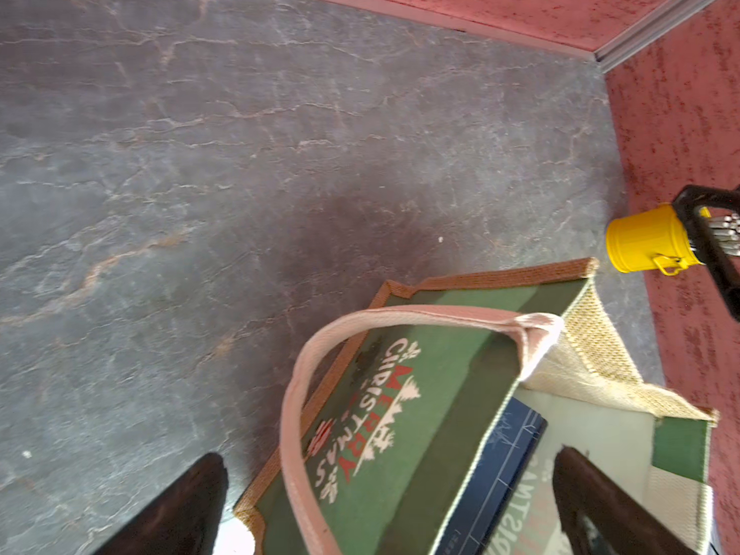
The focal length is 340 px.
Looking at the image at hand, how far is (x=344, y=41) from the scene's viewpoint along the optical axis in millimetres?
404

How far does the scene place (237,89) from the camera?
13.80 inches

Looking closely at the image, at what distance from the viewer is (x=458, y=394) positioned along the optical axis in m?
0.172

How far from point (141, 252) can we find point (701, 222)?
0.417m

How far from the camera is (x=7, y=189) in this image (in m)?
0.275

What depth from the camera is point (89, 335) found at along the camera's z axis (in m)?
0.284

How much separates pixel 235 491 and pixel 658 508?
33.1 cm

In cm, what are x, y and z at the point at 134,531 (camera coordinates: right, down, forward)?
(-4.4, 4.4, 6.6)

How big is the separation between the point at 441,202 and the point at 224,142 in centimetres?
25.5

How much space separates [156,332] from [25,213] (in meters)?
0.125

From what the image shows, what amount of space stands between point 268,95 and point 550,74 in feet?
1.563

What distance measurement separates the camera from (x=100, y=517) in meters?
0.274

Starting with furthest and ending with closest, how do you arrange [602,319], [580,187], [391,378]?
[580,187]
[391,378]
[602,319]

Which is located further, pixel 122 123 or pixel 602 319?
pixel 122 123

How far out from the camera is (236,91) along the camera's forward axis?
350mm

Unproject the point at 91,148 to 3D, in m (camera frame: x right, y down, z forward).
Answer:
(-0.232, -0.101, 0.298)

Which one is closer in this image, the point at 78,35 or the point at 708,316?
the point at 78,35

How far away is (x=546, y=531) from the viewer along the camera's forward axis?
271 millimetres

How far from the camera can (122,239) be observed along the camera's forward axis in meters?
0.299

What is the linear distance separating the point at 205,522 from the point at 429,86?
482 millimetres

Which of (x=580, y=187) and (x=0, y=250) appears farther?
(x=580, y=187)

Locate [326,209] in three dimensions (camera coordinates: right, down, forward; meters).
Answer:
(-0.046, -0.069, 0.373)

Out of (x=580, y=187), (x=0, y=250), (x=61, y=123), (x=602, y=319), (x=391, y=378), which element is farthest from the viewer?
(x=580, y=187)
